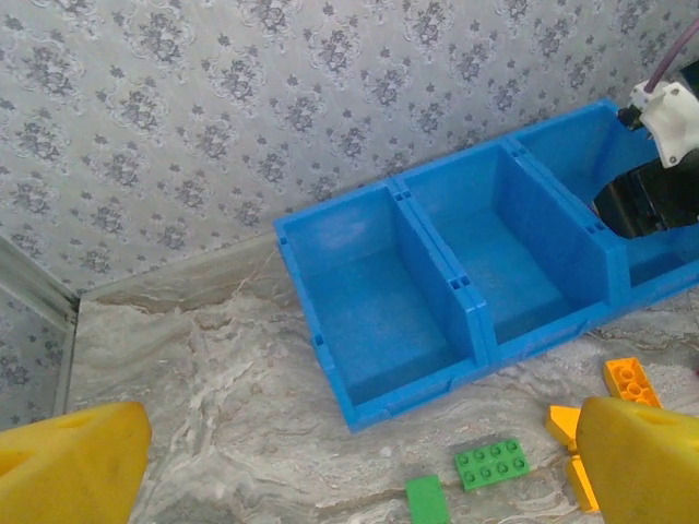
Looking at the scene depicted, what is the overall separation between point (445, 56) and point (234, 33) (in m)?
0.257

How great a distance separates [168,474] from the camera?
18.08 inches

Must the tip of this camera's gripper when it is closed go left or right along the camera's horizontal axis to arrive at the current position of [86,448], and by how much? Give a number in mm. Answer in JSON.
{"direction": "left", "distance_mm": 48}

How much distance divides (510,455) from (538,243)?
251mm

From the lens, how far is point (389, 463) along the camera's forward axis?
434 mm

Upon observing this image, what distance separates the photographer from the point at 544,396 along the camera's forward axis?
449 mm

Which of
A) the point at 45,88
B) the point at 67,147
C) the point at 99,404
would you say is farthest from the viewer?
the point at 99,404

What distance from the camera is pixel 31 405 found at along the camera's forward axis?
54.5cm

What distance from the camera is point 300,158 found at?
23.21 inches

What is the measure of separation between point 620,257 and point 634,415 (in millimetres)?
402

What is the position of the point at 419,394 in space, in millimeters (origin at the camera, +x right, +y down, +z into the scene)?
(64, 130, 423)

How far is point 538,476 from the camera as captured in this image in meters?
0.407

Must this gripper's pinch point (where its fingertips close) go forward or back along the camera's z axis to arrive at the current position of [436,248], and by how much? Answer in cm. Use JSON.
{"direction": "forward", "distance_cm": 35.4}

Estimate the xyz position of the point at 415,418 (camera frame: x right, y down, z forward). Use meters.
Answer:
(0.065, 0.166, 0.456)

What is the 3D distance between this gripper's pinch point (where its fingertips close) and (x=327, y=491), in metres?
0.387

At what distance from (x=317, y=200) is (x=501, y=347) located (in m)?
0.354

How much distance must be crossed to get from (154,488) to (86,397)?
160 mm

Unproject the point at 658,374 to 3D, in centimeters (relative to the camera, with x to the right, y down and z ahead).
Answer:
(31.8, 11.8, 44.5)

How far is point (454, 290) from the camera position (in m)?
0.413

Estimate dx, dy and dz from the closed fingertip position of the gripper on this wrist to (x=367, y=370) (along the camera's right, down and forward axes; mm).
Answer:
(13, 89, 399)

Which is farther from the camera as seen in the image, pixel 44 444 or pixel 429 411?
pixel 429 411

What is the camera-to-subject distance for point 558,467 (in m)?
0.408

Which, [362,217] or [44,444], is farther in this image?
[362,217]

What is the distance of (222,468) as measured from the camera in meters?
0.454

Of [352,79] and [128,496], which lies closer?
[128,496]

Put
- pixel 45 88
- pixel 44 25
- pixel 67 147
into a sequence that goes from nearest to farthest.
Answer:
pixel 44 25 → pixel 45 88 → pixel 67 147

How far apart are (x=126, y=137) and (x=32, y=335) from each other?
318 mm
